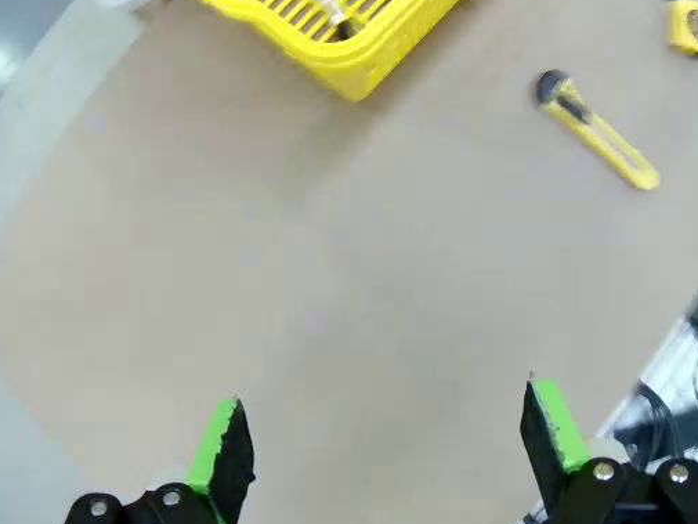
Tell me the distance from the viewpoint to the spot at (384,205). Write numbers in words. seventeen inches
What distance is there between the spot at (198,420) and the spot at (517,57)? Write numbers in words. eighteen inches
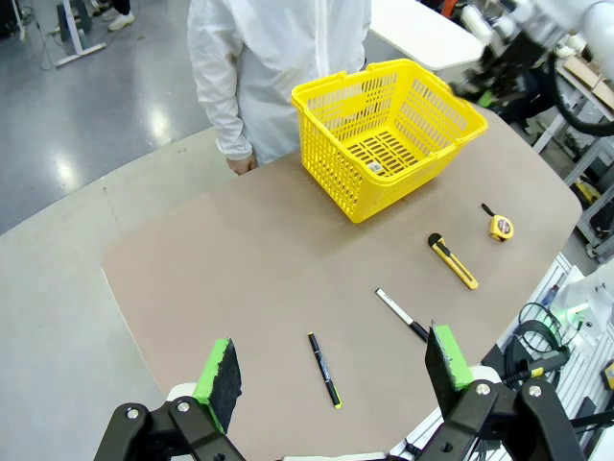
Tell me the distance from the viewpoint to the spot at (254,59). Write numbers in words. twenty-six inches
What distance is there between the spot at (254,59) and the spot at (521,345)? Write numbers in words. thirty-seven inches
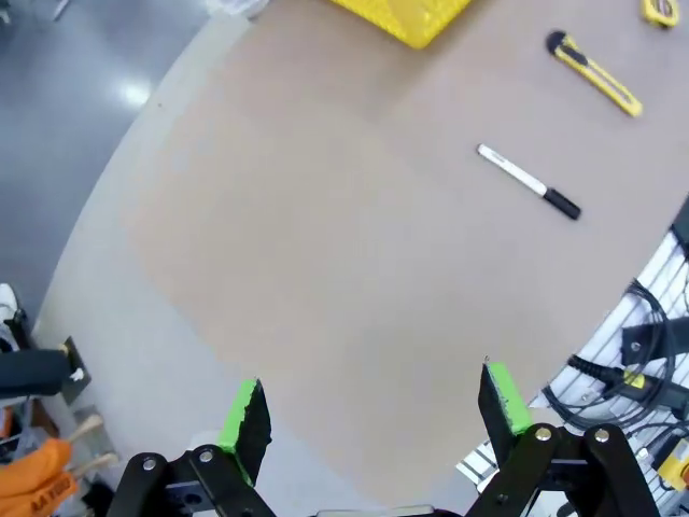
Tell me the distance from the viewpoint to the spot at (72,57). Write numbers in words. seventy-two inches
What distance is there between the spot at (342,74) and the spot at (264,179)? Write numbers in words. six inches
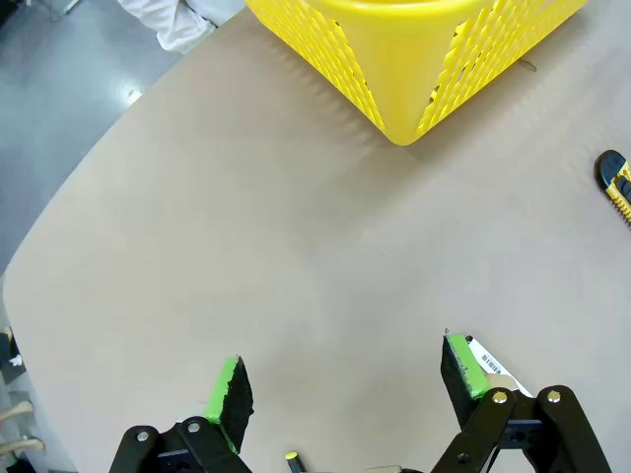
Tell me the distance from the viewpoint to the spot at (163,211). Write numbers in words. eleven inches
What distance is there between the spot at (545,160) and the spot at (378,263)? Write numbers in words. six inches
